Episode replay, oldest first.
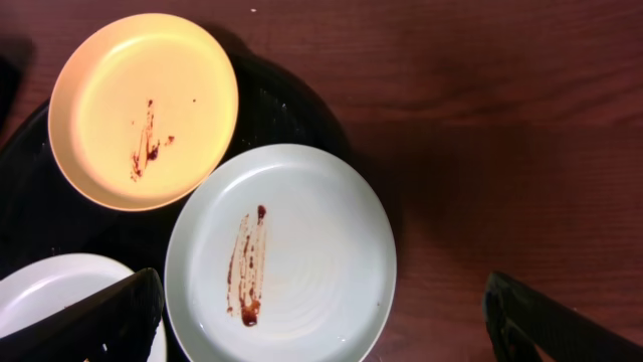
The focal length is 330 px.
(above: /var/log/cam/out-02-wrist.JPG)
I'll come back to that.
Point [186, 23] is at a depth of 31 centimeters.
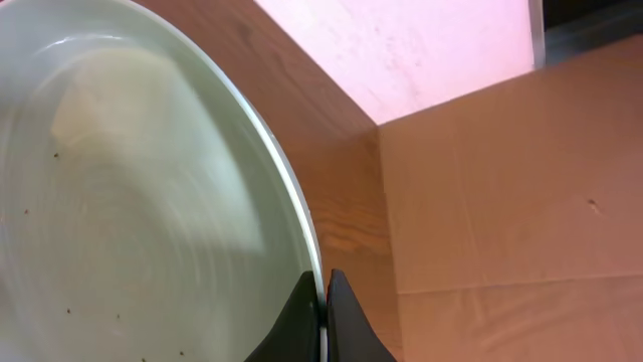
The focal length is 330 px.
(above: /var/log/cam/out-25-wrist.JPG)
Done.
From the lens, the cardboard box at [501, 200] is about 59 centimeters away.
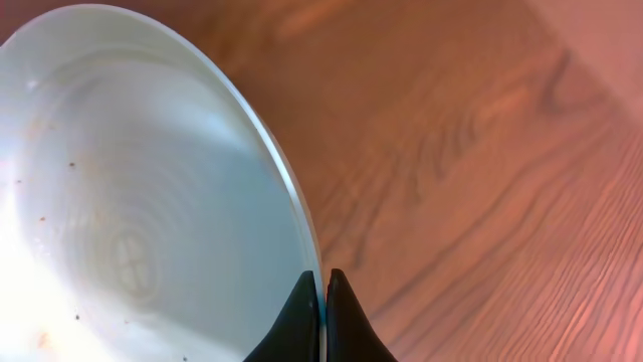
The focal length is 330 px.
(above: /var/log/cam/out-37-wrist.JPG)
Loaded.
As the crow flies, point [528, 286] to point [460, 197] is 10 centimeters.
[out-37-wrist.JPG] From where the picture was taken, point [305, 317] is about 7 centimeters away.
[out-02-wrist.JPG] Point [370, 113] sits 30 centimeters from the camera.
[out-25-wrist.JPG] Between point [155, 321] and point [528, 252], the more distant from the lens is point [528, 252].
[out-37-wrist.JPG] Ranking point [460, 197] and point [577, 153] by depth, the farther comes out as point [577, 153].
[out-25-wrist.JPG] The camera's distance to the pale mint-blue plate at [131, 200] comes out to 12 centimeters.
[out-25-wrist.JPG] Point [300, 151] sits 50 centimeters from the camera.
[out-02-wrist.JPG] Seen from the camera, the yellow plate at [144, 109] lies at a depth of 32 centimeters.
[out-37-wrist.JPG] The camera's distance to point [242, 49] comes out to 27 centimeters.
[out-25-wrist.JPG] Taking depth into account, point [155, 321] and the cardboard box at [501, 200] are 61 centimeters apart.
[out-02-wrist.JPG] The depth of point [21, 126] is 34 centimeters.
